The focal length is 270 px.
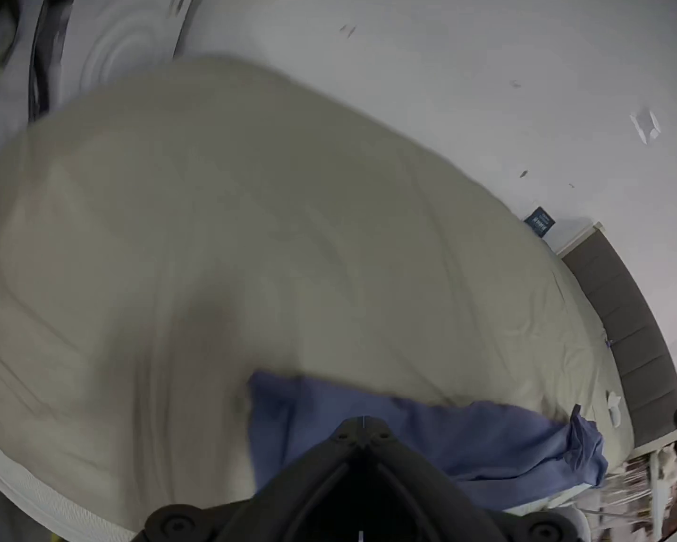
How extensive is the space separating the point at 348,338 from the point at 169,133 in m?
0.383

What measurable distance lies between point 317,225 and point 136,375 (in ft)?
0.811

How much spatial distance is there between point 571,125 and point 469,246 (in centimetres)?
102.7

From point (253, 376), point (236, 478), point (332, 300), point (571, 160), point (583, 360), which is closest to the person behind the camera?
point (236, 478)

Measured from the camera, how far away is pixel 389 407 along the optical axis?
20.5 cm

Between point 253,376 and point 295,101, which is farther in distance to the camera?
point 295,101

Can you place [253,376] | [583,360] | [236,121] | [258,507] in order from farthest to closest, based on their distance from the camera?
[583,360] > [236,121] > [253,376] > [258,507]

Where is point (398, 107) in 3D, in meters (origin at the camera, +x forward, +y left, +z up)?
(0.926, -0.215, 0.651)

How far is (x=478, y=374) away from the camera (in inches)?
11.47

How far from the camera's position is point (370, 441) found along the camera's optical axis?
80mm

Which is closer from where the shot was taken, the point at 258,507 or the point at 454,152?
the point at 258,507

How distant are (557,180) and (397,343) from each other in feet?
4.456

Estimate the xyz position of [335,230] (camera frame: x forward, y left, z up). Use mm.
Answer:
(332, 4, 50)

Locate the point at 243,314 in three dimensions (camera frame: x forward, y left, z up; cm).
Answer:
(21.3, 7.9, -3.5)

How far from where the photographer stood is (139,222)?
0.220 m

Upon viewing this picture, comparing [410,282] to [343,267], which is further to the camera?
[410,282]

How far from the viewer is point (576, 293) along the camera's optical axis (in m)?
0.897

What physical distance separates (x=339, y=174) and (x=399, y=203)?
118mm

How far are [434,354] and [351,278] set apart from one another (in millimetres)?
128

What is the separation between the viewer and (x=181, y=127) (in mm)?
340

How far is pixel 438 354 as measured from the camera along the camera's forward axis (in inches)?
11.06

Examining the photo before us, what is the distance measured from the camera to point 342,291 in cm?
27.6

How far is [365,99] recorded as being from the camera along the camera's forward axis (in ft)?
3.013
